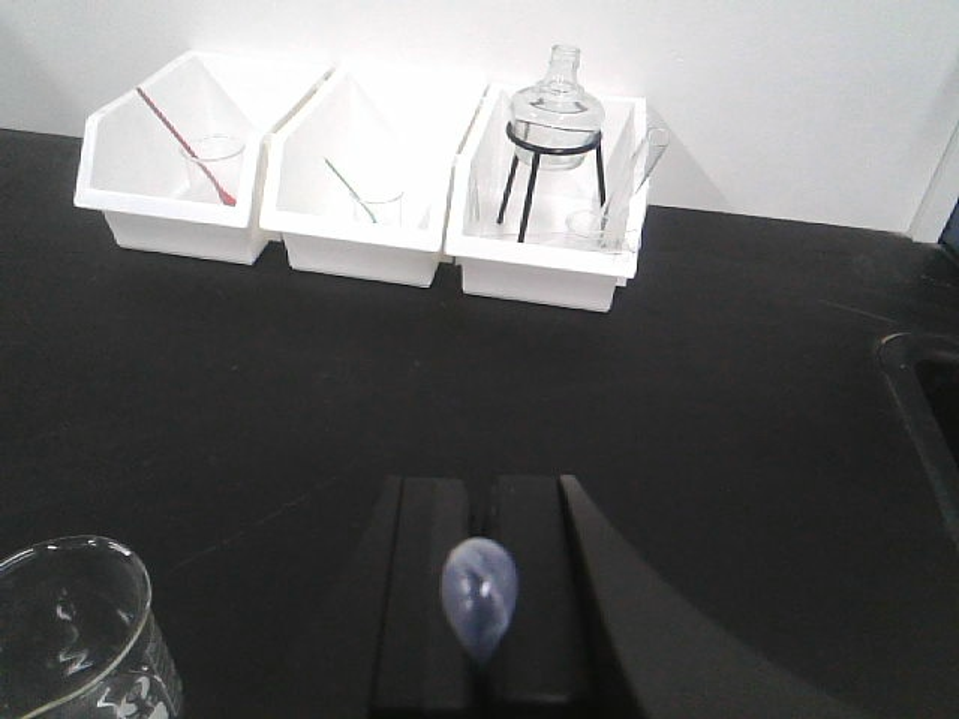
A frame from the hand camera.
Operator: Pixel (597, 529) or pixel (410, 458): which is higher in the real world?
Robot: Of pixel (597, 529) and pixel (410, 458), pixel (597, 529) is higher.
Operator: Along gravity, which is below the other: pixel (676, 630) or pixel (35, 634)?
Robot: Of pixel (676, 630) and pixel (35, 634), pixel (35, 634) is lower.
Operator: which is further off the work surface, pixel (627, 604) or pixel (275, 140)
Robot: The one that's higher is pixel (627, 604).
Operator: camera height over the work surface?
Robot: The lens's height over the work surface is 37.2 centimeters.
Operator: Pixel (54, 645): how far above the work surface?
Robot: Relative to the work surface, the height of pixel (54, 645) is 5.1 centimeters.
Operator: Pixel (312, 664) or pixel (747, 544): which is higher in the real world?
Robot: Of pixel (312, 664) and pixel (747, 544), pixel (312, 664) is higher.
